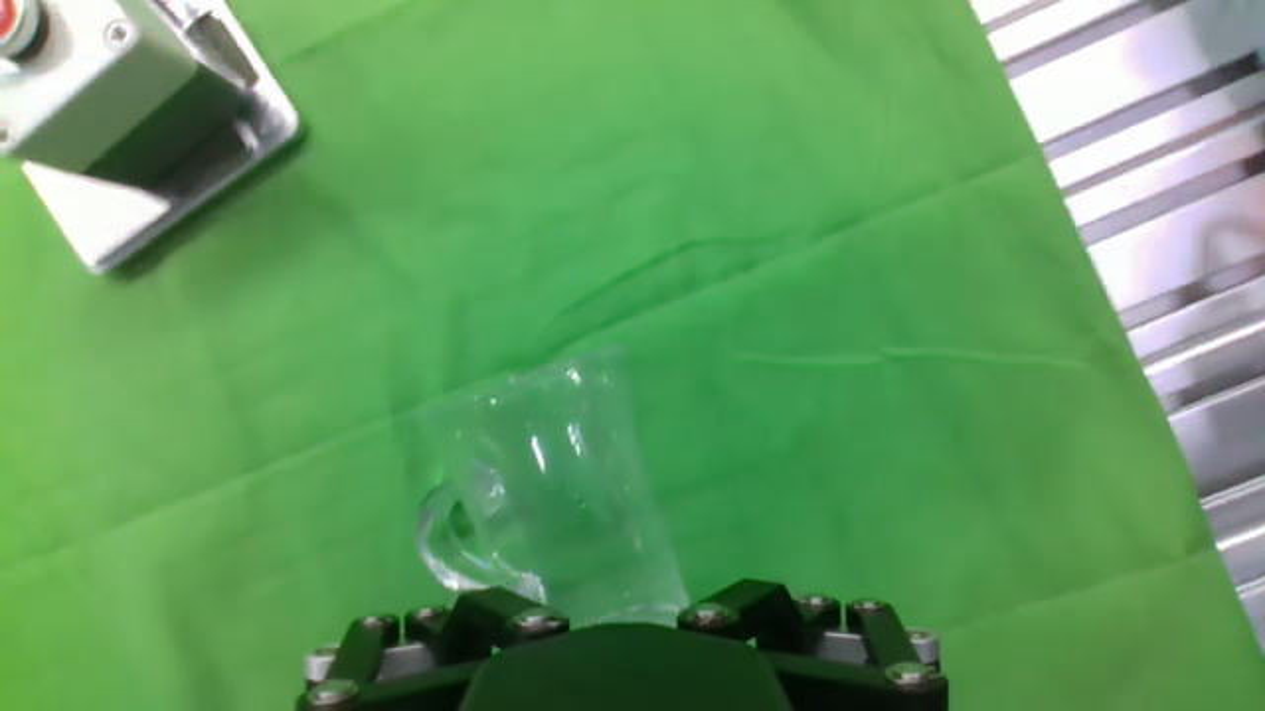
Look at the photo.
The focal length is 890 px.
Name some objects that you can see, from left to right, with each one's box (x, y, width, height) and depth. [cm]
- emergency stop button box: [0, 0, 245, 186]; 33.8 cm
- clear glass mug: [415, 350, 273, 276]; 41.1 cm

